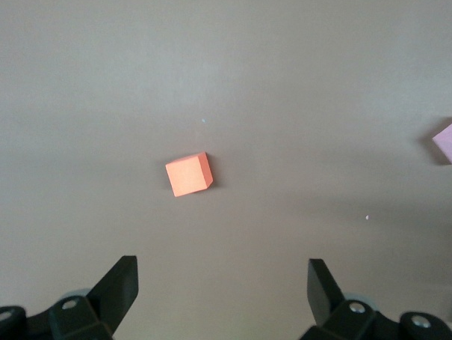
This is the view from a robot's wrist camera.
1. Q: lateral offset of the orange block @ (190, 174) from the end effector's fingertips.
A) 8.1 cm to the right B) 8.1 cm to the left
B
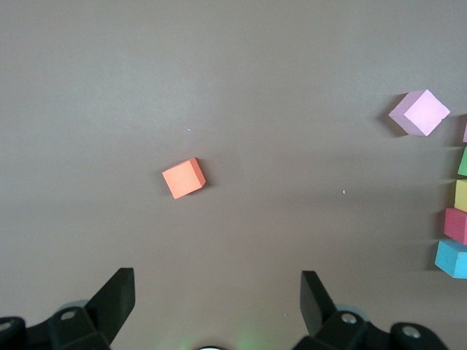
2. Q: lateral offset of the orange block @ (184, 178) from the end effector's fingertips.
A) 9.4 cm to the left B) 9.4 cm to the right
A
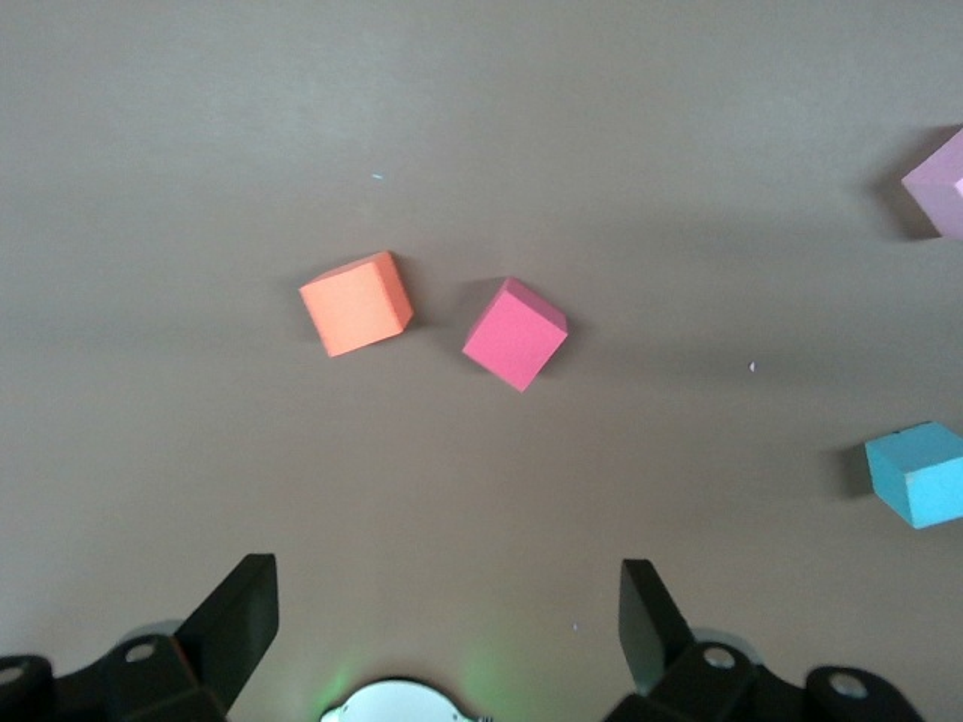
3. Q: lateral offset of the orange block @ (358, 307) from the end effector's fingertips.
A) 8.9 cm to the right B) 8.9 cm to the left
B
